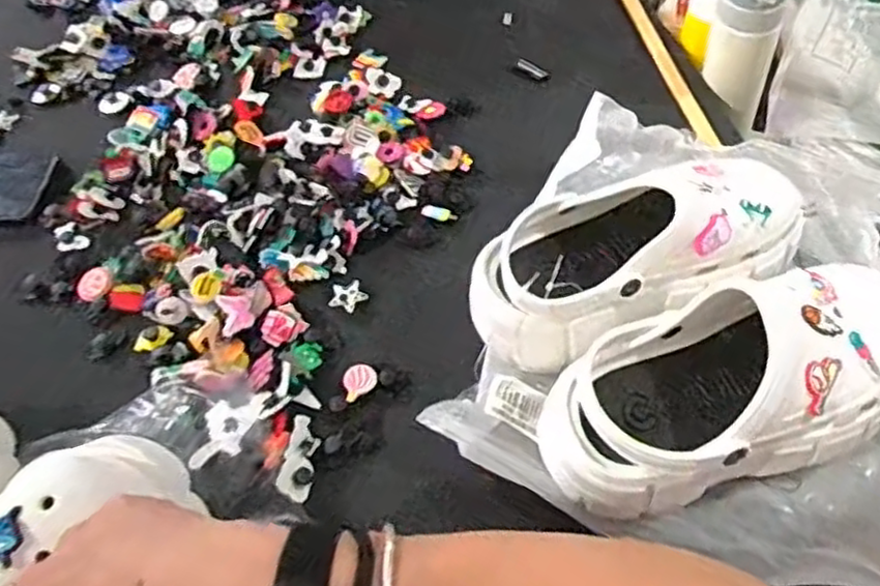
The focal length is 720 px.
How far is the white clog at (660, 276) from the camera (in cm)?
52.4
